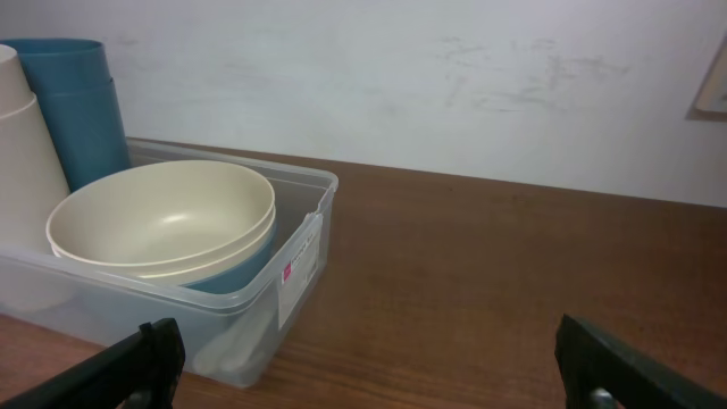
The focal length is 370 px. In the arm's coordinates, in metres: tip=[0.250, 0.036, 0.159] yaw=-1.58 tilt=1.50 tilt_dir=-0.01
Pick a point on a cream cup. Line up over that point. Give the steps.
Cream cup: at (23, 126)
Going straight down, the gripper lands: below the picture
Gap right in the picture ≈ -0.240 m
Gap up in the picture ≈ 0.183 m
Picture right, in the arm's axes = (cos(yaw), sin(yaw)) = (cos(-1.58), sin(-1.58)) = (-0.009, -1.000)
Picture up, in the arm's axes = (-sin(yaw), cos(yaw)) = (1.000, -0.009)
Move = gap right * picture right + gap up * picture up = -0.240 * (-0.009, -1.000) + 0.183 * (1.000, -0.009) = (0.185, 0.238) m
New position = tip + move = (0.250, 0.036) + (0.185, 0.238) = (0.435, 0.274) m
Distance to move = sqrt(0.185^2 + 0.238^2) = 0.301 m
Lined up to begin with (within 0.02 m)? 0.301 >= 0.02, so no
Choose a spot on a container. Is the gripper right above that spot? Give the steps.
Container: at (299, 267)
Going straight down, the gripper lands: below the picture
Gap right in the picture ≈ -0.043 m
Gap up in the picture ≈ 0.158 m
Picture right, in the arm's axes = (cos(yaw), sin(yaw)) = (cos(-1.58), sin(-1.58)) = (-0.009, -1.000)
Picture up, in the arm's axes = (-sin(yaw), cos(yaw)) = (1.000, -0.009)
Move = gap right * picture right + gap up * picture up = -0.043 * (-0.009, -1.000) + 0.158 * (1.000, -0.009) = (0.158, 0.042) m
New position = tip + move = (0.250, 0.036) + (0.158, 0.042) = (0.408, 0.078) m
Distance to move = sqrt(0.158^2 + 0.042^2) = 0.163 m
Lined up (within 0.02 m)? 0.163 >= 0.02, so no
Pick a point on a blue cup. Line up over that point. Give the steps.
Blue cup: at (81, 102)
Going straight down, the gripper lands: below the picture
Gap right in the picture ≈ -0.241 m
Gap up in the picture ≈ 0.247 m
Picture right, in the arm's axes = (cos(yaw), sin(yaw)) = (cos(-1.58), sin(-1.58)) = (-0.009, -1.000)
Picture up, in the arm's axes = (-sin(yaw), cos(yaw)) = (1.000, -0.009)
Move = gap right * picture right + gap up * picture up = -0.241 * (-0.009, -1.000) + 0.247 * (1.000, -0.009) = (0.249, 0.239) m
New position = tip + move = (0.250, 0.036) + (0.249, 0.239) = (0.499, 0.275) m
Distance to move = sqrt(0.249^2 + 0.239^2) = 0.345 m
Lined up to begin with (within 0.02 m)? 0.345 >= 0.02, so no
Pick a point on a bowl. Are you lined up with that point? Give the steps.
Bowl: at (159, 217)
Going straight down, the gripper lands: below the picture
Gap right in the picture ≈ -0.202 m
Gap up in the picture ≈ 0.253 m
Picture right, in the arm's axes = (cos(yaw), sin(yaw)) = (cos(-1.58), sin(-1.58)) = (-0.009, -1.000)
Picture up, in the arm's axes = (-sin(yaw), cos(yaw)) = (1.000, -0.009)
Move = gap right * picture right + gap up * picture up = -0.202 * (-0.009, -1.000) + 0.253 * (1.000, -0.009) = (0.255, 0.200) m
New position = tip + move = (0.250, 0.036) + (0.255, 0.200) = (0.505, 0.236) m
Distance to move = sqrt(0.255^2 + 0.200^2) = 0.324 m
Lined up (within 0.02 m)? 0.324 >= 0.02, so no
